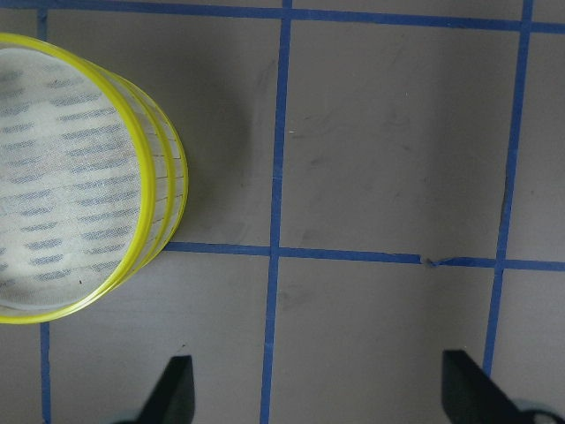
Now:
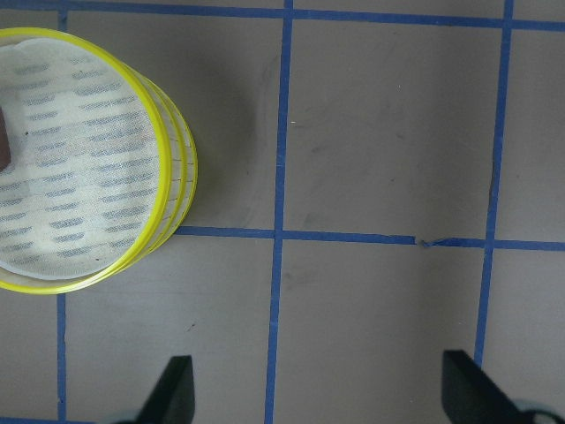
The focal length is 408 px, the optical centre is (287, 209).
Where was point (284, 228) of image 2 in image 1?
[281, 245]
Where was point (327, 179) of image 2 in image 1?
[328, 193]
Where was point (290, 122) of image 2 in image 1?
[287, 132]
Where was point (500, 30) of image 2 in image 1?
[517, 33]
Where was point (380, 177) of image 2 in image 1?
[384, 191]
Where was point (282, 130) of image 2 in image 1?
[280, 140]
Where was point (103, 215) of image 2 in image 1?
[84, 236]
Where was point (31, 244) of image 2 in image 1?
[6, 266]
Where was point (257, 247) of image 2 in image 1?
[251, 265]
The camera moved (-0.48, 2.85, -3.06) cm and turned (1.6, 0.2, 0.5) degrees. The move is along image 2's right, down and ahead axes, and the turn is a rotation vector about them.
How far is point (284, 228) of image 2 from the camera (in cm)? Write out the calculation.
Match in image 1: (281, 245)
Lens distortion: small
Without the rotation = (281, 245) rotated by (-1.6, -0.2, -0.5) degrees = (280, 257)
Shift in y = 257 - 228 = 29 px
Pixels from centre = 257 - 209 = 48 px
Depth = (focal length · move down - pixels from centre · move ahead) / shift = (408 · 2.85 - 48 · (-3.06)) / 29 = (1162.8 - (-146.88)) / 29 = 1309.68 / 29 = 45.2 cm
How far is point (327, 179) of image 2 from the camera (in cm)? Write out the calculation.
Match in image 1: (328, 193)
Lens distortion: small
Without the rotation = (328, 193) rotated by (-1.6, -0.2, -0.5) degrees = (326, 204)
Shift in y = 204 - 179 = 25 px
Pixels from centre = 204 - 209 = -5 px
Depth = (focal length · move down - pixels from centre · move ahead) / shift = (408 · 2.85 - (-5) · (-3.06)) / 25 = (1162.8 - 15.3) / 25 = 1147.5 / 25 = 45.9 cm
